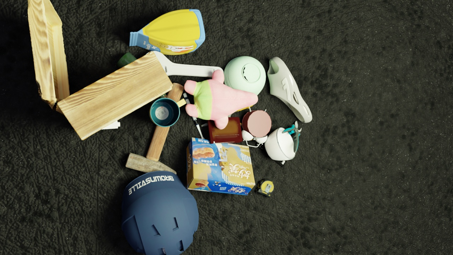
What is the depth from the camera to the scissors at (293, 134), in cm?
115.4
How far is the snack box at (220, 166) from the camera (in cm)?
104.3
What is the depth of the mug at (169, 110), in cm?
96.3
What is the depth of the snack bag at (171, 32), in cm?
96.1
